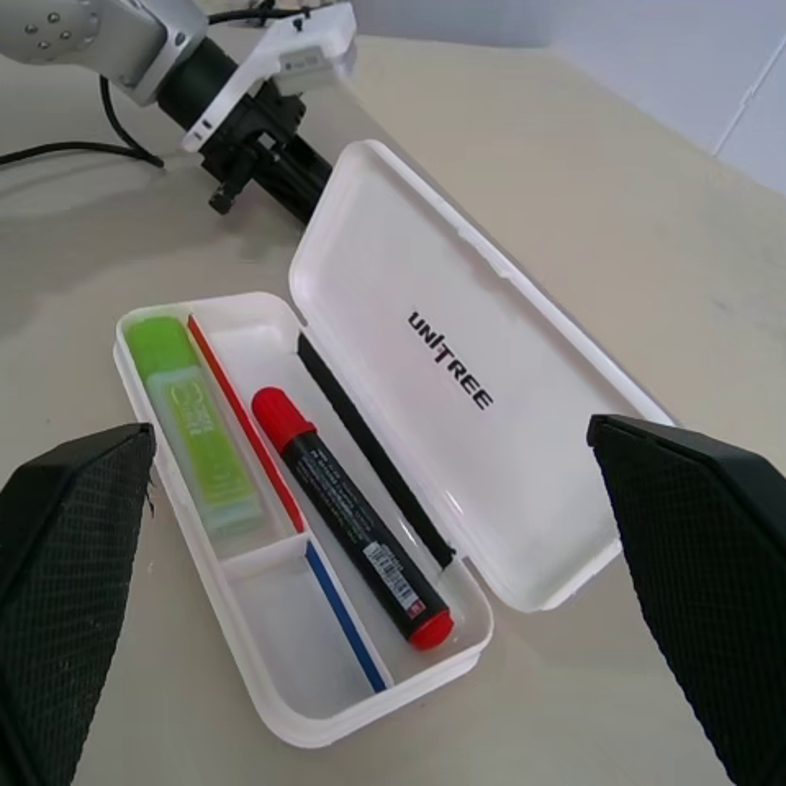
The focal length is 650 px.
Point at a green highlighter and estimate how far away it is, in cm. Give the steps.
Location: (221, 487)
Opposite edges: (167, 437), (220, 415)
Size in the image = √((220 - 167)² + (437 - 415)²) = 57 px
True size ≈ 2.4 cm
Distance = focal length · true size / size in the image = 650 · 2.4 / 57 = 27.4 cm
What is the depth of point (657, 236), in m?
0.57
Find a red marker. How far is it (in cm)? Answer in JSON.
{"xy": [415, 605], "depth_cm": 23.2}
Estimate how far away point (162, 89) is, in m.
0.36
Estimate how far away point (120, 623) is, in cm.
8.5
